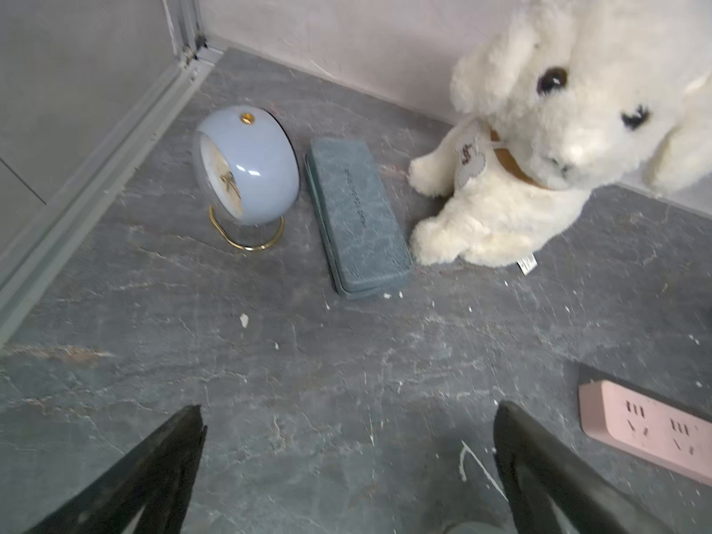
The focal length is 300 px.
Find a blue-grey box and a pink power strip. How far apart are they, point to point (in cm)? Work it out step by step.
Blue-grey box: at (368, 254), depth ≈ 26.1 cm
Pink power strip: at (626, 419), depth ≈ 25.0 cm
Difference across the image ≈ 25.1 cm
Depth difference = 26.1 - 25.0 = 1.1 cm
Distance = √(difference across the image² + depth difference²) = √(25.1² + 1.1²) = 25.1 cm
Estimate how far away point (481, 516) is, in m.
0.220
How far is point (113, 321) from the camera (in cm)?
22.7
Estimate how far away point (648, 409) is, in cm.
25.8
